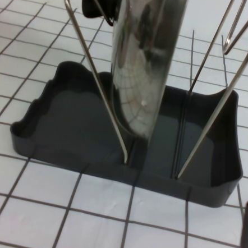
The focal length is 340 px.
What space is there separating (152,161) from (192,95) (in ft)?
0.34

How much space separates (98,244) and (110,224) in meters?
0.02

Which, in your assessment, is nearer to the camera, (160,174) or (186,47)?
(160,174)

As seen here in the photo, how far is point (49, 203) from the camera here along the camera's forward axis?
28.0 centimetres

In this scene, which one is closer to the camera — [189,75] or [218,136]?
[218,136]

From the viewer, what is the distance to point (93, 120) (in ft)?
1.18

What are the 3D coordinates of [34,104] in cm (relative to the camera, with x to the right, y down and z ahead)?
(-8.9, -2.0, 34.4)

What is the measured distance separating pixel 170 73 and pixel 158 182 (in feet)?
0.66

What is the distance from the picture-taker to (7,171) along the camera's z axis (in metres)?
0.30

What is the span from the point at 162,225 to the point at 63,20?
361 mm

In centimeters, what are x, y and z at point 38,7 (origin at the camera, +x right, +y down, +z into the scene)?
(-13.2, -18.0, 53.9)

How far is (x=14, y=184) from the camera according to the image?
0.950 ft

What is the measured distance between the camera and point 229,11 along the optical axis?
0.50 m

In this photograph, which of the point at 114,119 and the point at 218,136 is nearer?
the point at 114,119

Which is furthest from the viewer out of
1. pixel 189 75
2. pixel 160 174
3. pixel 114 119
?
pixel 189 75

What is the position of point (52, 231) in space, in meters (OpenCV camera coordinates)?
(-0.055, 0.083, 0.263)

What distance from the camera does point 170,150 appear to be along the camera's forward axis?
344 millimetres

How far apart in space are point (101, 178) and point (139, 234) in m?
0.06

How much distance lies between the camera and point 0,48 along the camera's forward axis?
0.44m

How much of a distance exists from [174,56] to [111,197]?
26.5cm

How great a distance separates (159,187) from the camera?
0.30 m

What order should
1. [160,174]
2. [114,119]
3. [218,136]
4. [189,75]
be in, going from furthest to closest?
[189,75] → [218,136] → [160,174] → [114,119]

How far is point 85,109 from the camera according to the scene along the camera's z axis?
1.219 feet
